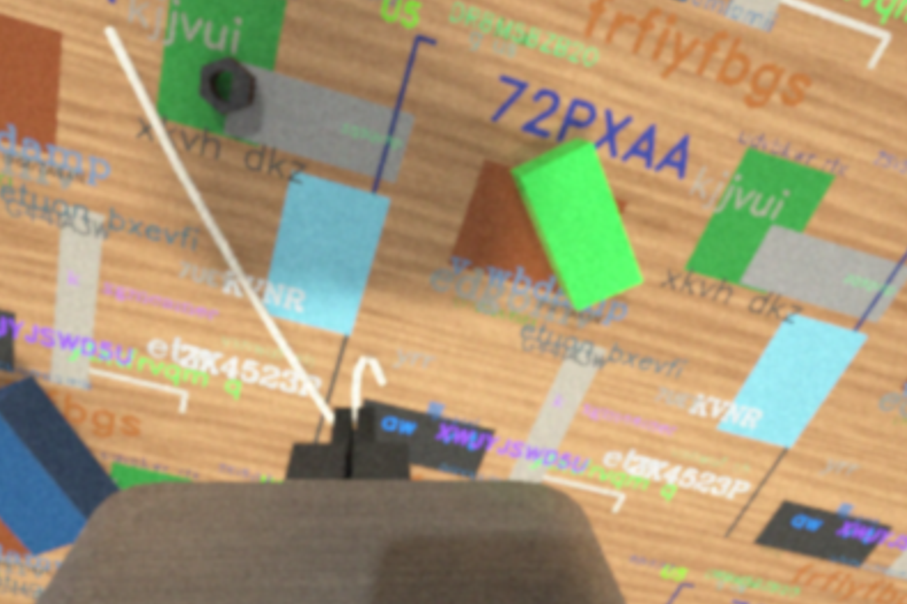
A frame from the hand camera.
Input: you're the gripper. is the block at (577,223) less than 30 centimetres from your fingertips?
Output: Yes
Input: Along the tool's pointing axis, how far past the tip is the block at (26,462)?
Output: 3.6 centimetres
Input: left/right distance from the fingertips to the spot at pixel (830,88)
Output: Right 19.7 centimetres
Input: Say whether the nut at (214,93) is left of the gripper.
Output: Yes
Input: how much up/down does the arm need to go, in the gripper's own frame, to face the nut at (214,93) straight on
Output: Up 11.3 centimetres
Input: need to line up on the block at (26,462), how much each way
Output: Left 15.8 centimetres, down 5.2 centimetres
